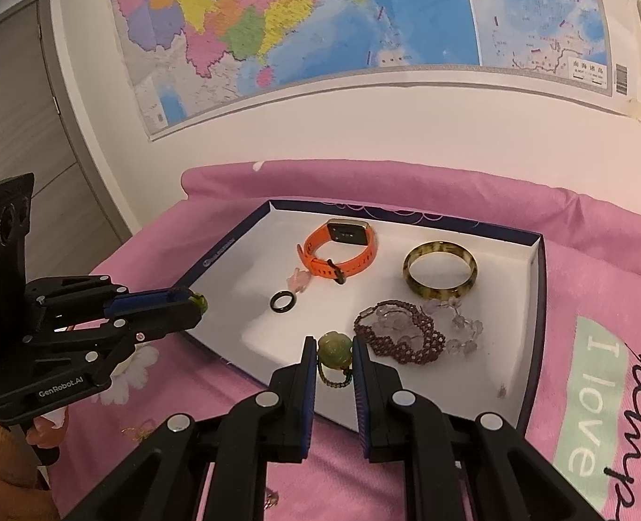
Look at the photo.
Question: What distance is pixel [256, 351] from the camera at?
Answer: roughly 21.1 centimetres

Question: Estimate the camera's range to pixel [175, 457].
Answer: roughly 5.1 centimetres

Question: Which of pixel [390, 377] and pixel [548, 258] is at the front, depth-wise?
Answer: pixel [390, 377]

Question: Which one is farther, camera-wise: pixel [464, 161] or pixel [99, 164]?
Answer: pixel [99, 164]

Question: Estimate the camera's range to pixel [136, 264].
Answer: roughly 38.8 centimetres

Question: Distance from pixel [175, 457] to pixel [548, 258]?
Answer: roughly 27.3 centimetres

